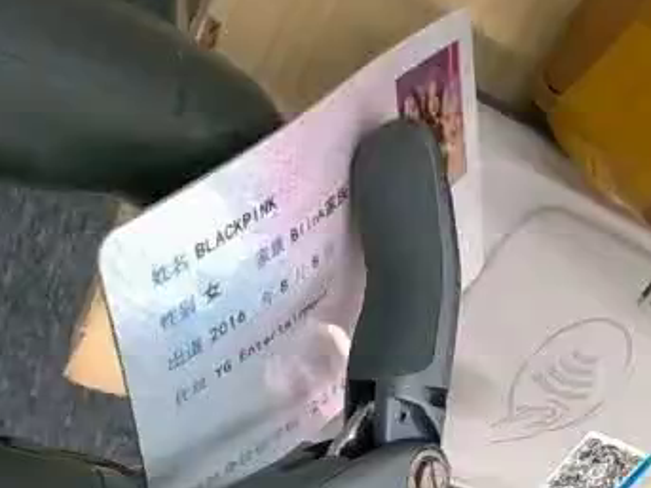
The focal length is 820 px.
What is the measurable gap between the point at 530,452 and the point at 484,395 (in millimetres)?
24

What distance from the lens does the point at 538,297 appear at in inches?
6.80

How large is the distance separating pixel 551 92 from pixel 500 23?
1.8cm

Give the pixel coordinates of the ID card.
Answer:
[291,306]

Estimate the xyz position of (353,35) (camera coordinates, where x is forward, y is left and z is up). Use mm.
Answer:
(172, -6, 43)

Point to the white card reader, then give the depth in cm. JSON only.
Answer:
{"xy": [595, 350], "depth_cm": 18.3}

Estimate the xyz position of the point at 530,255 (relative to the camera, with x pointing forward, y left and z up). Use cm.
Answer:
(16.8, -4.2, -0.2)

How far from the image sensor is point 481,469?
0.632 ft

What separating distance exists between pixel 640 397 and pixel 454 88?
93mm

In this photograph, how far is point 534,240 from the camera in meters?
0.17

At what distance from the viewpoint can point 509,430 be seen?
0.19 metres

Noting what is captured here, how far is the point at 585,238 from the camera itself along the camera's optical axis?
0.17 meters

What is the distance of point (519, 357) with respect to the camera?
17.9cm

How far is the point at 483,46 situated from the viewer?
0.18 m

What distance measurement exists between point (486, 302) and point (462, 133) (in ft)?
0.12

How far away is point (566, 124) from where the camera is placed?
0.516 feet
